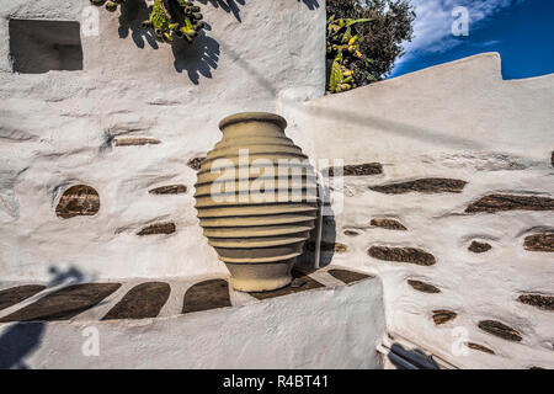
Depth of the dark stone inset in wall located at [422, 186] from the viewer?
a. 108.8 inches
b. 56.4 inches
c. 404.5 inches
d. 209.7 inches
b.
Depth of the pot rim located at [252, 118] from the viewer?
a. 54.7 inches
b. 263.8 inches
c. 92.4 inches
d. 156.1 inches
a.
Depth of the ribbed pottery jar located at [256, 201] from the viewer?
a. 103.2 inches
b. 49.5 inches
b.
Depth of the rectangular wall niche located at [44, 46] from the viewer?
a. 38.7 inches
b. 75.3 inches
b.
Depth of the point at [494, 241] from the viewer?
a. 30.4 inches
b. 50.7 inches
b.
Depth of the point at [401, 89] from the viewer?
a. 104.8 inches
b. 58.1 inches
b.
